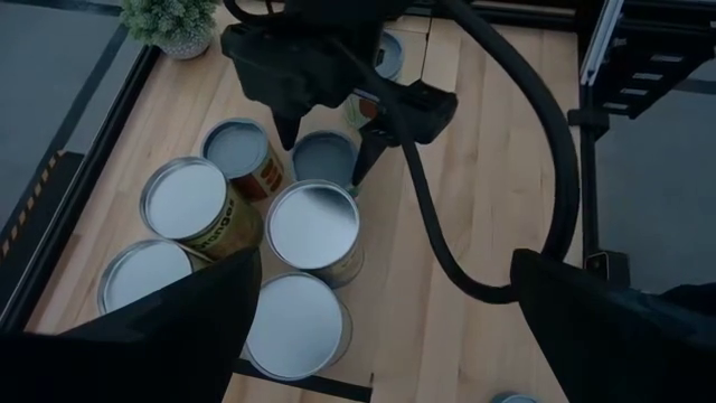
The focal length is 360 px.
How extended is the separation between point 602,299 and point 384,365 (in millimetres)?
418

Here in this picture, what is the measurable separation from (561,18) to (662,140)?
3.836 feet

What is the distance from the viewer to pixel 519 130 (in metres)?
0.558

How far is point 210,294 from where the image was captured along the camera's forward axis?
76mm

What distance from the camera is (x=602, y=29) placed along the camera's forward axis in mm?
551

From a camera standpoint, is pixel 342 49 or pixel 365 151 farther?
pixel 365 151

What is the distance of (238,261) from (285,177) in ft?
0.968

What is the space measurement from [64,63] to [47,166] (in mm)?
578

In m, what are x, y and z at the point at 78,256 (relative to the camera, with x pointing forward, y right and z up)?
(0.515, -0.404, -0.075)

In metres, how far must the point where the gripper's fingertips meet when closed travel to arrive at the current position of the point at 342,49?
0.150

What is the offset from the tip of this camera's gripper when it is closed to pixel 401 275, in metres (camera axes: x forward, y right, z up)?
(0.378, 0.045, -0.076)

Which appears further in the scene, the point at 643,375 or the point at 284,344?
the point at 284,344

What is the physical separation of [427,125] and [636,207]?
1.468 m

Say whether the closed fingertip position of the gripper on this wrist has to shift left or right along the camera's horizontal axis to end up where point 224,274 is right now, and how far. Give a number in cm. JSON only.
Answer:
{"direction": "left", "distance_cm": 4.2}

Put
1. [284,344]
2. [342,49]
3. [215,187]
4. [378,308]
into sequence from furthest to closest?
[378,308], [215,187], [284,344], [342,49]

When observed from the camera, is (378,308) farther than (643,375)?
Yes

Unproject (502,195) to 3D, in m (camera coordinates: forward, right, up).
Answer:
(0.523, 0.206, 0.014)

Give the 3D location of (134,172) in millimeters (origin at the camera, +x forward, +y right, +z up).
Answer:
(560, -351, 50)

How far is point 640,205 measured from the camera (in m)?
1.325

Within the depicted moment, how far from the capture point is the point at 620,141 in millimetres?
1417

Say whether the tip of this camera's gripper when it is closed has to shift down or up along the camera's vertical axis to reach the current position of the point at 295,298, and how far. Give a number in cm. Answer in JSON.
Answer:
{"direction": "down", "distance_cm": 4.4}

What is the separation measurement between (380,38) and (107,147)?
0.533 metres

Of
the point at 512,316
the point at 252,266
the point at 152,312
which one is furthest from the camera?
the point at 512,316

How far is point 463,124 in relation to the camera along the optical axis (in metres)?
0.564

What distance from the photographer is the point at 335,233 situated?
0.863ft

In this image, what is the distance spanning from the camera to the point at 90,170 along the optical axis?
1.793 feet

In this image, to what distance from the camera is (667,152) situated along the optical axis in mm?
1393
